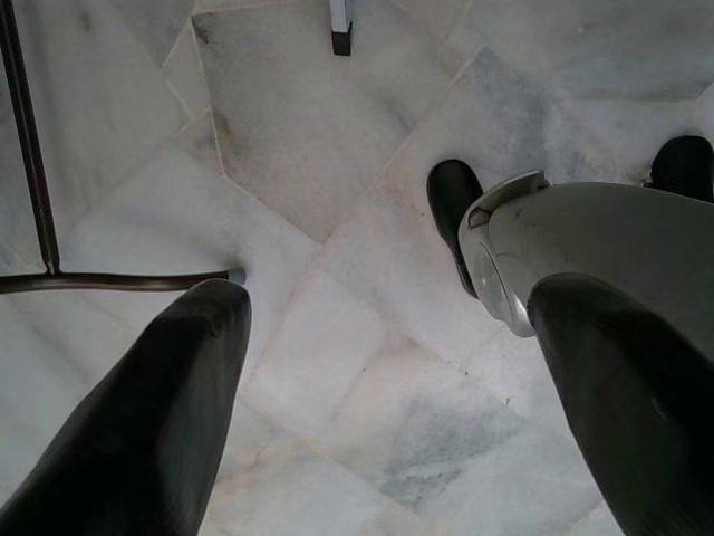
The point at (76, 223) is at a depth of 68.1 centimetres.
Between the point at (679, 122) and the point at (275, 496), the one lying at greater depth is the point at (275, 496).
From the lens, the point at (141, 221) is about 66.8 centimetres away.
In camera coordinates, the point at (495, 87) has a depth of 58.3 centimetres.
